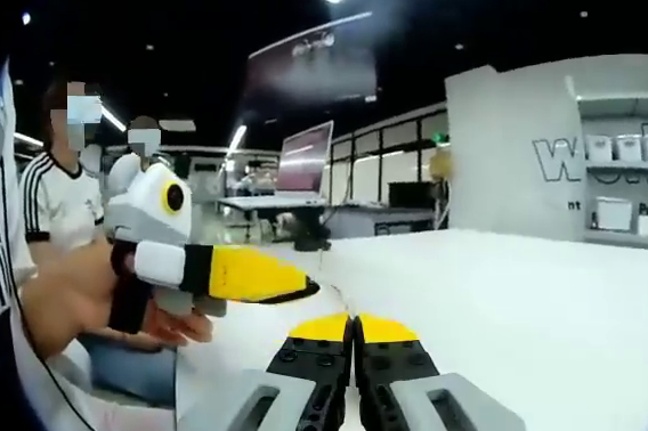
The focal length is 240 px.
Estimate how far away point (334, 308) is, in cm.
29.5
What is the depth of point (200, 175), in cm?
464.2
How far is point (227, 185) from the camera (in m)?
4.94
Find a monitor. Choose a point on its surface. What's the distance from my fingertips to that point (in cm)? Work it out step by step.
Where the fingertips would meet: at (366, 302), depth ≈ 12.8 cm
Monitor: at (305, 151), depth ≈ 81.0 cm
Ahead = object depth - fingertip depth = 81.0 - 12.8 = 68.2 cm
Right of the fingertips ≈ -15.2 cm
Down from the fingertips ≈ -23.9 cm
Straight-line distance = √(ahead² + right² + down²) = √(68.2² + (-15.2)² + (-23.9)²) = 73.8 cm
